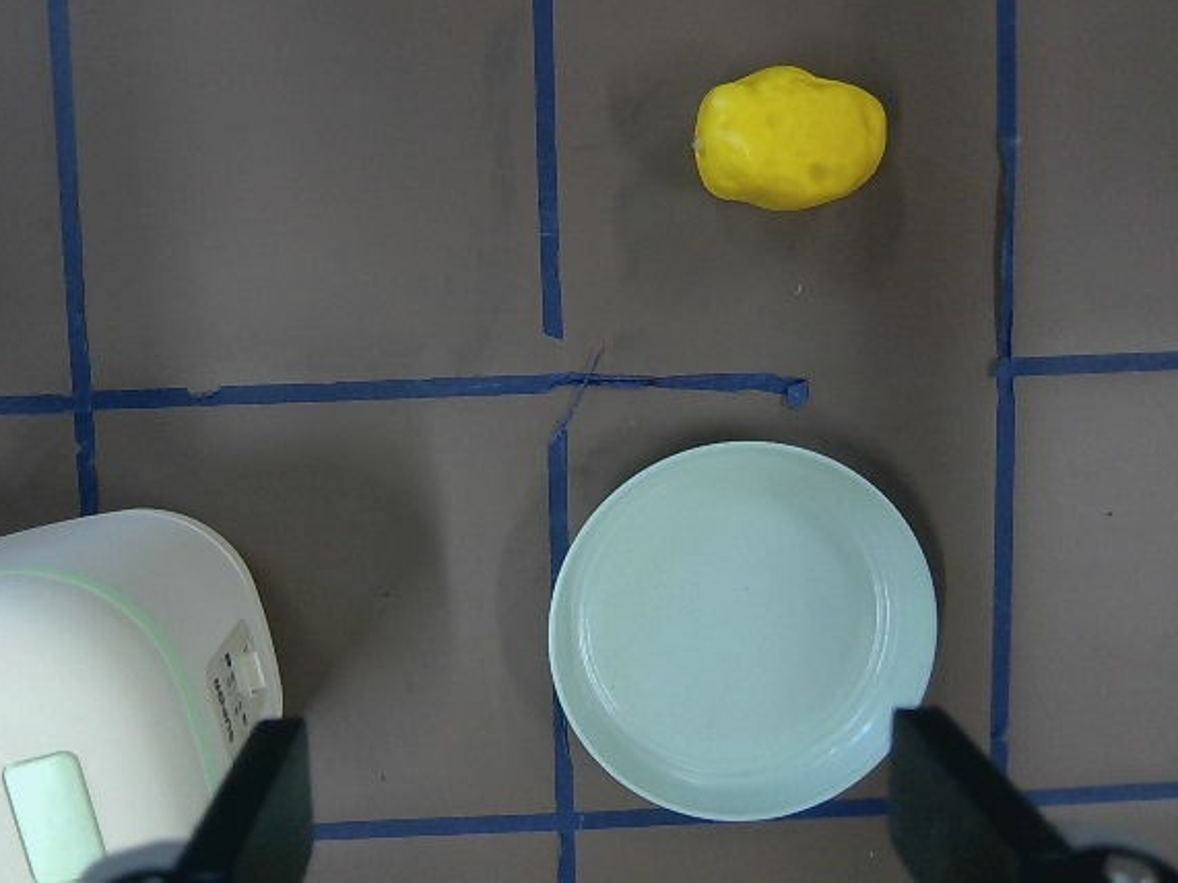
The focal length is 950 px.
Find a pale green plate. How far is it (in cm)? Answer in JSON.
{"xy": [743, 628], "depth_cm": 49.9}
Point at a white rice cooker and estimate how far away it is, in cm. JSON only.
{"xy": [85, 659], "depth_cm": 32.4}
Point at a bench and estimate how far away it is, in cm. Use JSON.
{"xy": [312, 164], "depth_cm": 48.4}
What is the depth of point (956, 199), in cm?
49.1
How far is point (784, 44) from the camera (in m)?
0.483
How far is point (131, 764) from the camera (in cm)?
32.3
